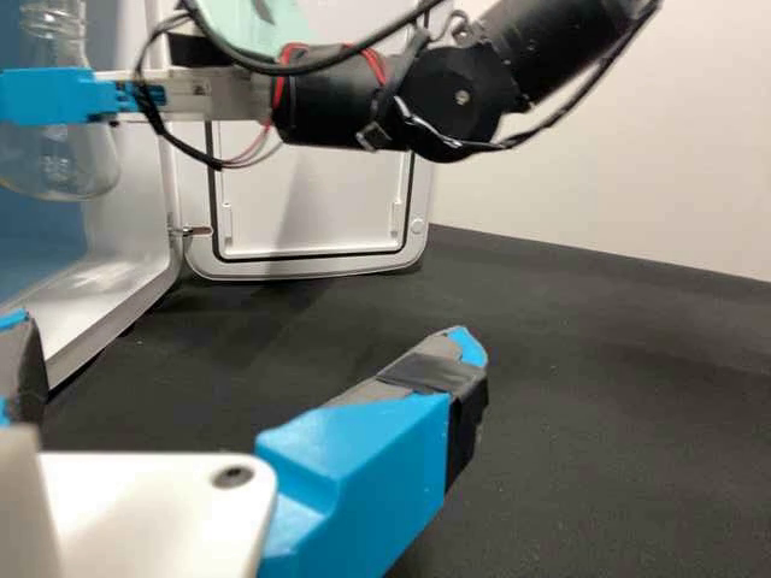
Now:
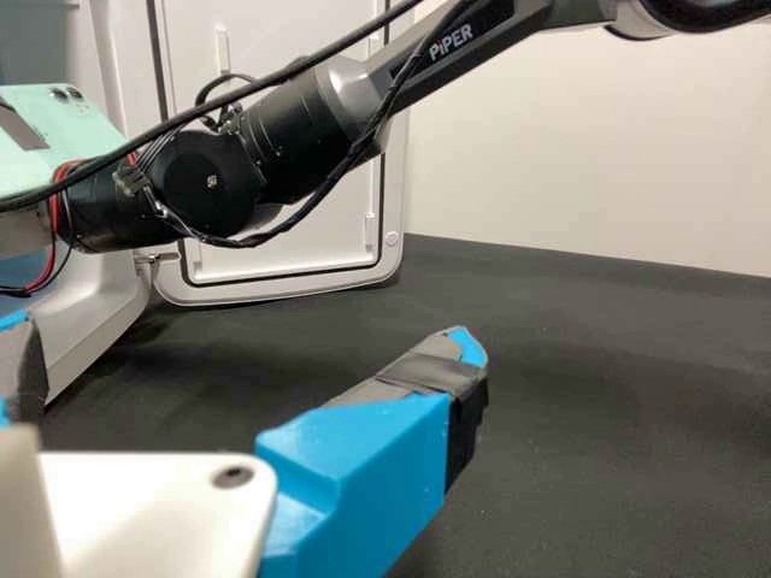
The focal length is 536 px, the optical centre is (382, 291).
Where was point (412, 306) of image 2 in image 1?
[434, 294]
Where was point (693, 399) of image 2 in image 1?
[708, 399]
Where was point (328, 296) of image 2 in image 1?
[351, 279]
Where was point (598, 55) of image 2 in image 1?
[633, 54]
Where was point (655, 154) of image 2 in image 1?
[685, 157]
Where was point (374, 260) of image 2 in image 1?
[398, 246]
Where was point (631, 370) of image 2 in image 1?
[649, 368]
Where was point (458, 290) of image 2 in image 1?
[479, 281]
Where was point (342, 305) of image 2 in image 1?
[365, 288]
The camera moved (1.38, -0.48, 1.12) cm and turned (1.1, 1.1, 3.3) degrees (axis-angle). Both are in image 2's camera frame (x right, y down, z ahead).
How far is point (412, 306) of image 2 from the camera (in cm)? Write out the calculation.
In image 1: (434, 294)
Lens distortion: small
Corrected for the turn = (434, 294) rotated by (-1.1, -1.1, -3.3) degrees = (424, 302)
Parallax in x = 424 - 412 = 12 px
Pixels from centre = 424 - 382 = 42 px
Depth = (focal length * move right - pixels from centre * move ahead) / parallax = (536 * 1.38 - 42 * 1.12) / 12 = (739.68 - 47.04) / 12 = 692.64 / 12 = 57.7 cm
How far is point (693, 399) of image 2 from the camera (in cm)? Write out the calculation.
In image 1: (708, 399)
Lens distortion: small
Corrected for the turn = (708, 399) rotated by (-1.1, -1.1, -3.3) degrees = (701, 390)
Parallax in y = 390 - 399 = -9 px, too small to triangulate
Estimated depth: about 44.4 cm
